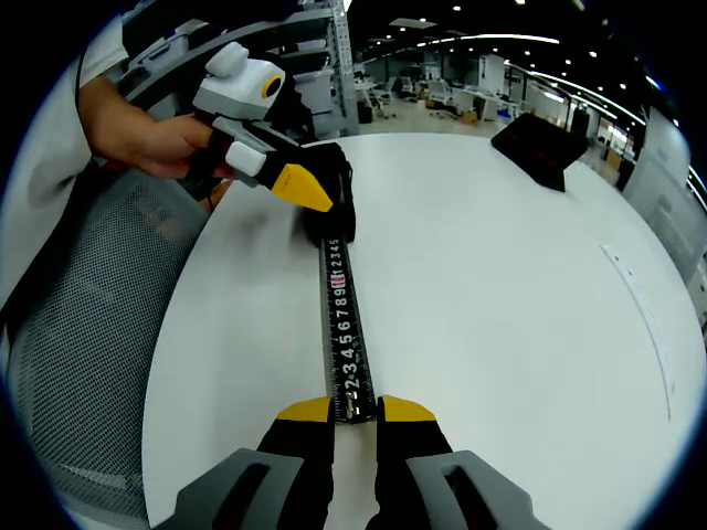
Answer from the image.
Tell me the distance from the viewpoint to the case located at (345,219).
Roughly 20.8 cm.

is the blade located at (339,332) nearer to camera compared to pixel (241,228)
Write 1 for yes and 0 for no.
1

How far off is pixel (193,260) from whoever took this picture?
It's about 24.1 cm away.

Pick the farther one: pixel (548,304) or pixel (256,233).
Pixel (256,233) is further away.

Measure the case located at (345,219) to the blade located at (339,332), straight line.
Roughly 11.0 cm in a straight line.

